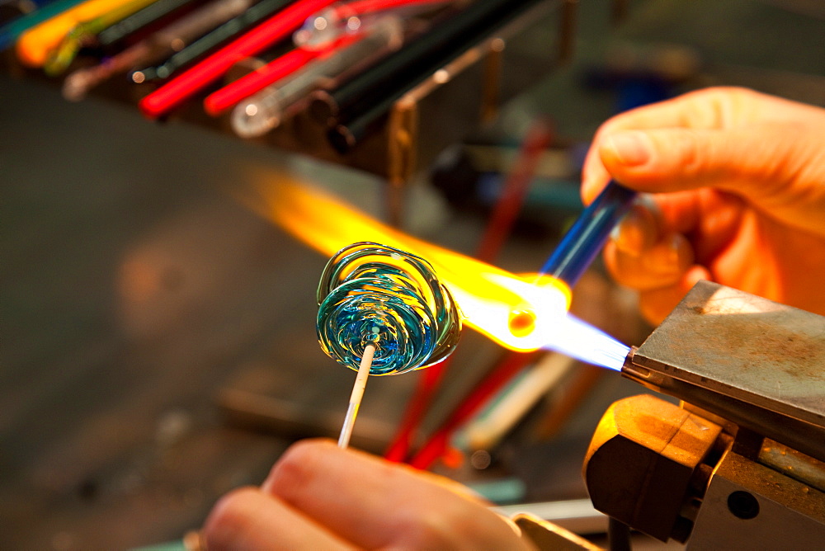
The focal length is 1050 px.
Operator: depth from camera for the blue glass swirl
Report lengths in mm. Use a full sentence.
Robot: Seen from the camera, the blue glass swirl lies at a depth of 278 mm.
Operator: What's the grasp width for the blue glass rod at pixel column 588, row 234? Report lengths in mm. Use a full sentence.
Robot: The blue glass rod at pixel column 588, row 234 measures 12 mm across.
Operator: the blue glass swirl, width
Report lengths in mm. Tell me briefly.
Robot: The blue glass swirl is approximately 40 mm in width.
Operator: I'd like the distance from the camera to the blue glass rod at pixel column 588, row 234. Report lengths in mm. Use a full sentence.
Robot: The distance from the camera to the blue glass rod at pixel column 588, row 234 comes out to 336 mm.
